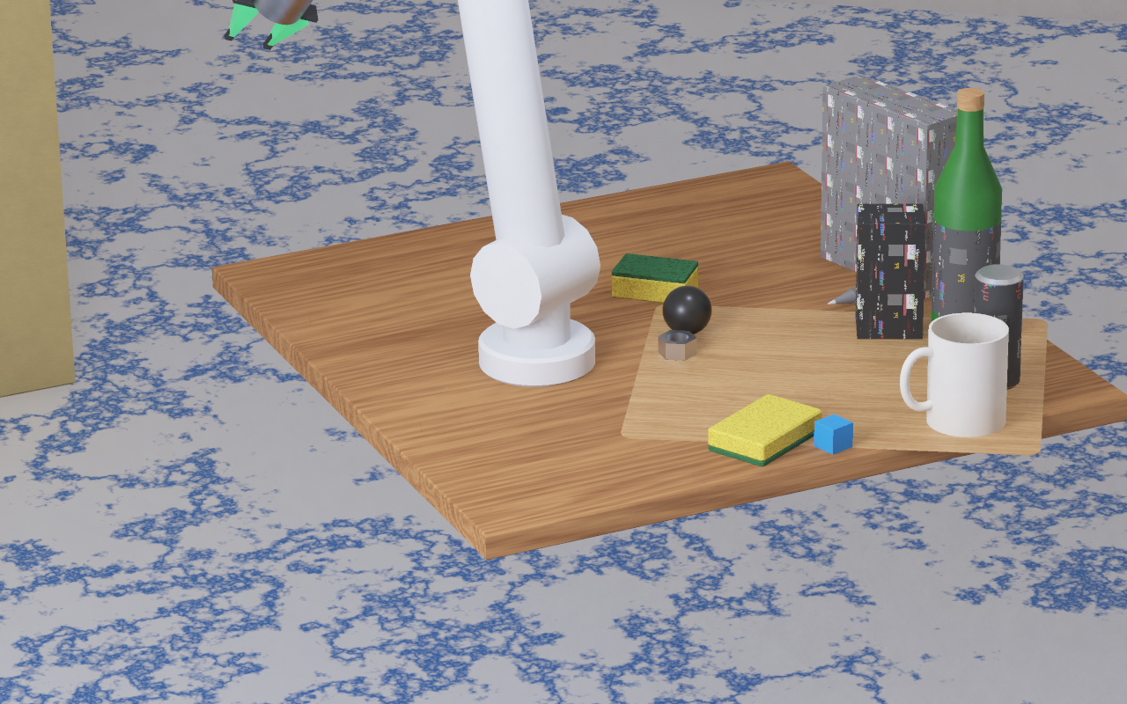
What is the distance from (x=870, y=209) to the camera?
15.392 feet

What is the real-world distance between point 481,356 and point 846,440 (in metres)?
0.454

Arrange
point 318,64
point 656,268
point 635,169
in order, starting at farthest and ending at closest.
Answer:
point 318,64 > point 635,169 > point 656,268

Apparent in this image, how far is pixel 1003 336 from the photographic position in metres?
4.439

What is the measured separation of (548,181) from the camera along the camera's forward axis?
4.557m

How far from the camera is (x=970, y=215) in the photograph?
4602 mm

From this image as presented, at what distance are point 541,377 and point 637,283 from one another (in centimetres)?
26.9

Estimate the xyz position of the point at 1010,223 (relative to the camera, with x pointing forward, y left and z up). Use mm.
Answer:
(7089, -770, 221)

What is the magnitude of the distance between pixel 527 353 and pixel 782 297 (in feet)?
1.244

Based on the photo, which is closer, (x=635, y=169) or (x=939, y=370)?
(x=939, y=370)

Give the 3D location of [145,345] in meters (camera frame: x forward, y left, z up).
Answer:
(6.661, 0.676, 0.011)

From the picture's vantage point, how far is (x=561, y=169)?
289.57 inches

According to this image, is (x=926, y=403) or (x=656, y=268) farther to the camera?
(x=656, y=268)

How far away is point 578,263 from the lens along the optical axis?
459.4 centimetres

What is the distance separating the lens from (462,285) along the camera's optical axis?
487.4cm

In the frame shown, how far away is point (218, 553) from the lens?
5966mm

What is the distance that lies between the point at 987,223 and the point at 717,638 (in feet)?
4.094
